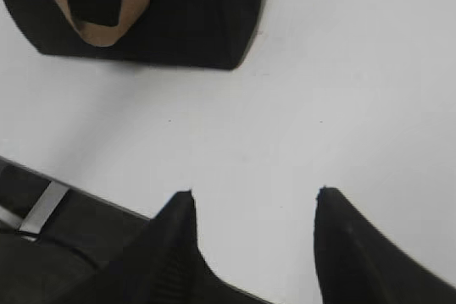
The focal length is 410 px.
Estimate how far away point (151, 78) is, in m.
0.435
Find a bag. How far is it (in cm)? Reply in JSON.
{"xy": [182, 8], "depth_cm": 38.2}
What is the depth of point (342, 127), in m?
0.378
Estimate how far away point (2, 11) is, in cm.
51.6
